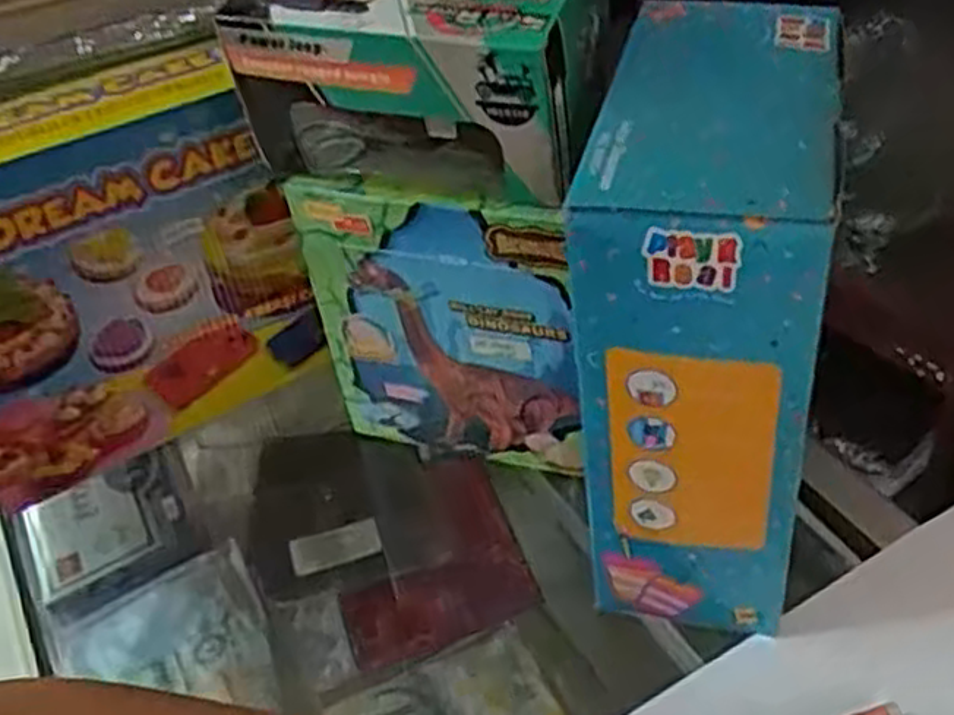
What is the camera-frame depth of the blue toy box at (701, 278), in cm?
40.3
